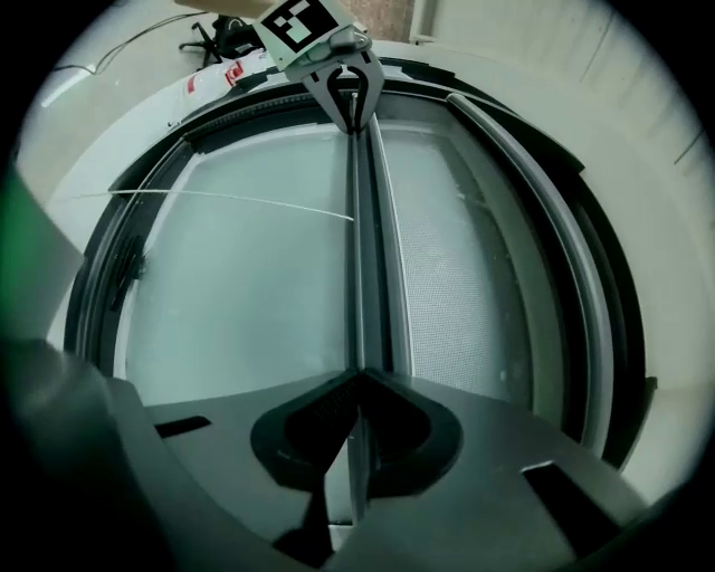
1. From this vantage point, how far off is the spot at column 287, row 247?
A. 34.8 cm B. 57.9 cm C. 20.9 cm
C.
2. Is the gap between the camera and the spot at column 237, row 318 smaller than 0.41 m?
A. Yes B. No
A.
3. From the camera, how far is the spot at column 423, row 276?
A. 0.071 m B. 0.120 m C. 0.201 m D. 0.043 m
C.
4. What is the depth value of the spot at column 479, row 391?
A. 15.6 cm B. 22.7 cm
A.
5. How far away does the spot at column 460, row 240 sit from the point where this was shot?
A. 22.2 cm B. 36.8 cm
A.
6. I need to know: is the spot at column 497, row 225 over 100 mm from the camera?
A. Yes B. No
A.
